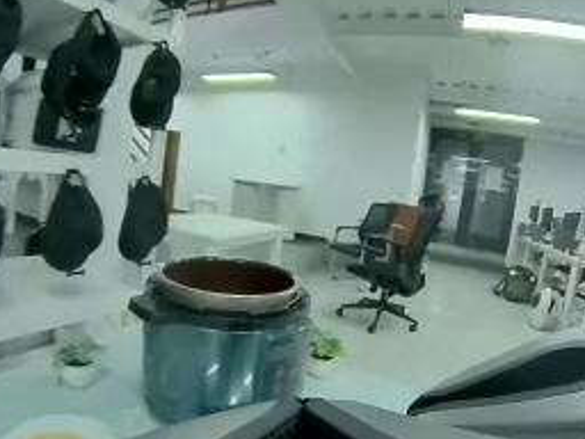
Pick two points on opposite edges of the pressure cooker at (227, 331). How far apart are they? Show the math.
Actual span ≈ 22.6 cm
Edges: (144, 345), (306, 319)
Apparent span = sqrt((306 - 144)^2 + (345 - 319)^2) = 164 px
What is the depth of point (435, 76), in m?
4.40
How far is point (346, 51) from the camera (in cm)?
395.5
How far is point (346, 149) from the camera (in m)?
4.37
